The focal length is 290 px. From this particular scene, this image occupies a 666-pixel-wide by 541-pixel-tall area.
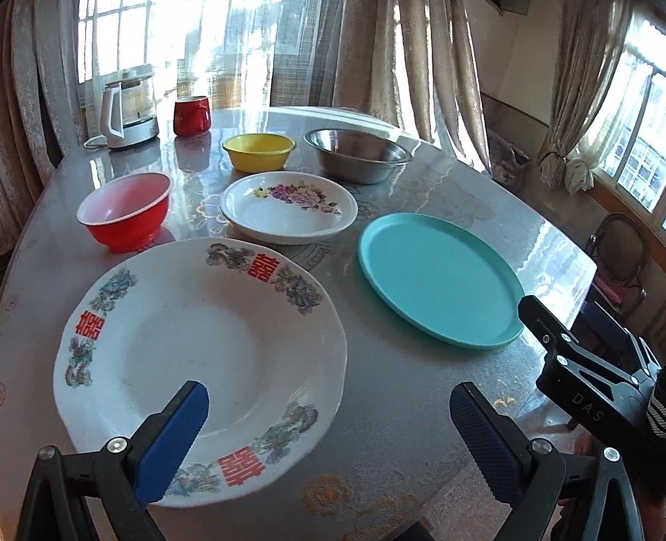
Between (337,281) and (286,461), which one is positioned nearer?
(286,461)

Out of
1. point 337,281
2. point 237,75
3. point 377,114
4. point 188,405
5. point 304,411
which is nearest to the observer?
point 188,405

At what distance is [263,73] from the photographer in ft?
3.153

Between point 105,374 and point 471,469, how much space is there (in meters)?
0.263

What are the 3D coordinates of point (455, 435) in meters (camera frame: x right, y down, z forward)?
(0.090, 0.117, 0.173)

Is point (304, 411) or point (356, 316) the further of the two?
point (356, 316)

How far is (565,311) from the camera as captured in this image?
30.9cm

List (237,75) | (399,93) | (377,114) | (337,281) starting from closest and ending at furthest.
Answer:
(337,281)
(237,75)
(399,93)
(377,114)

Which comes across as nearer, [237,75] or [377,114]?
[237,75]

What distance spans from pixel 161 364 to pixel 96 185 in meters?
0.406

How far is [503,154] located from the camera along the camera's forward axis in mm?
1873

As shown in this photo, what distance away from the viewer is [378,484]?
0.142 m

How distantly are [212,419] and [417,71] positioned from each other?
4.284 ft

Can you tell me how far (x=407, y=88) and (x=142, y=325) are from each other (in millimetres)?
1237

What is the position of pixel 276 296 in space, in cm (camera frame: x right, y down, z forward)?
(-4.2, 1.9, 21.1)

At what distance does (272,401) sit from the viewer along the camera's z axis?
16.1 cm

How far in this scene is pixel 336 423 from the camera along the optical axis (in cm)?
17.0

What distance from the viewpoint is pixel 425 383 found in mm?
203

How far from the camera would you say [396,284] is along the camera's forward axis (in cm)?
27.5

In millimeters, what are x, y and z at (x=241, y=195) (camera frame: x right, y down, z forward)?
(-110, -93, 334)

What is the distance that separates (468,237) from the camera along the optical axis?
364mm

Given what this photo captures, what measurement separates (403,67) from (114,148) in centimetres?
105.6

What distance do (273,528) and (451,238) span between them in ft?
1.209
